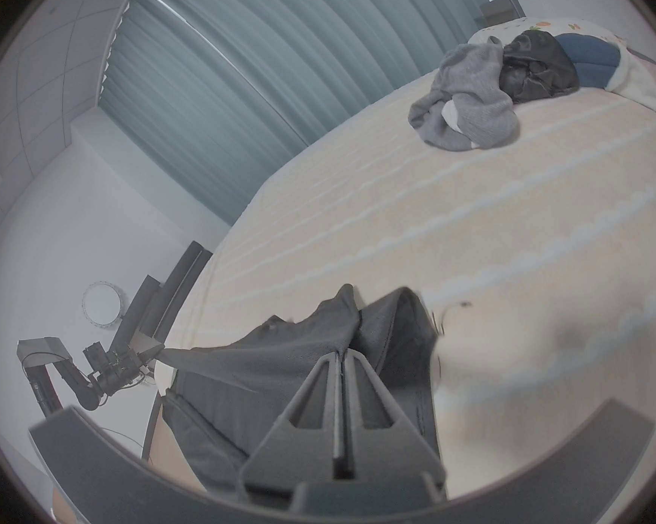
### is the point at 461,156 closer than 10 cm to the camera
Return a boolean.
false

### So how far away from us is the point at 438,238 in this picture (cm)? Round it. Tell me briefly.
The camera sees the point at 438,238 at a depth of 17 cm.

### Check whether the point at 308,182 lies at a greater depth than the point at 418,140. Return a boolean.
true

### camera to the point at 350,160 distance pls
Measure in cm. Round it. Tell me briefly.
Along the camera's viewing axis, the point at 350,160 is 45 cm out.

